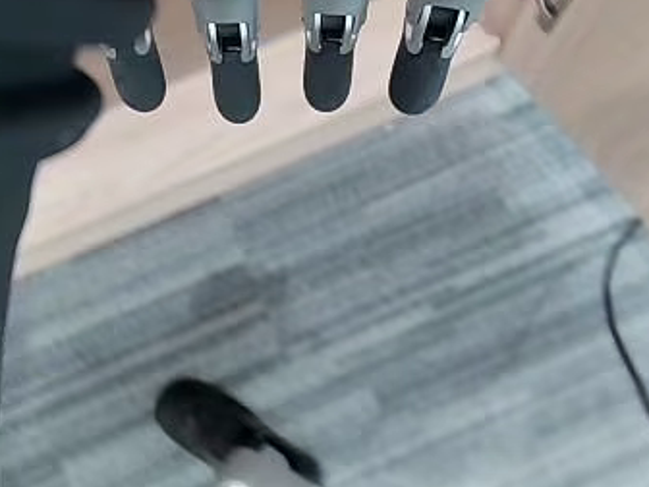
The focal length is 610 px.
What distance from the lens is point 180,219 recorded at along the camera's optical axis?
27.45 inches

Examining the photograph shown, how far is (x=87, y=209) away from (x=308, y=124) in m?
0.26

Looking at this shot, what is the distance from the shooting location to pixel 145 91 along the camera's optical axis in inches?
6.71

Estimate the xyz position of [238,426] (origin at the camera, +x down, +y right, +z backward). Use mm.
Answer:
(181, -86, -601)

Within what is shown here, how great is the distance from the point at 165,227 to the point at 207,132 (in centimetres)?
12.1

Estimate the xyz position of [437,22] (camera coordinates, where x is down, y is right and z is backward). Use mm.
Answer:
(-52, 25, -151)

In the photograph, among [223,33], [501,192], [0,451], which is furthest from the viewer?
[501,192]

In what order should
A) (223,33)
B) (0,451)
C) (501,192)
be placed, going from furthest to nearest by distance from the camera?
(501,192), (0,451), (223,33)

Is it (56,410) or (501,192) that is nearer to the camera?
(56,410)

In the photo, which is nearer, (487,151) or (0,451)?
(0,451)

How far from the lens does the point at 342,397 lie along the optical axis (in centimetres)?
66.1

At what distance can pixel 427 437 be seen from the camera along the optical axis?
658 millimetres

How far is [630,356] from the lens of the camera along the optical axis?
697mm

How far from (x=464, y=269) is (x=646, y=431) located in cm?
23.0

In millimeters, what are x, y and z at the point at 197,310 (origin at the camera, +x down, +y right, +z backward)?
(74, -141, -671)

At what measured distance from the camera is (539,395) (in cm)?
68.0

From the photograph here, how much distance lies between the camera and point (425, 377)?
0.67 metres

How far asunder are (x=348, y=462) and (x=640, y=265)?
37.1cm

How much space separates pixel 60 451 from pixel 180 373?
15.2cm

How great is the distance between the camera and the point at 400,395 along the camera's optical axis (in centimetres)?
66.7

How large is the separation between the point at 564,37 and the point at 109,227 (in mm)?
489

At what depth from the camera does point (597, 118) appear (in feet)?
2.16
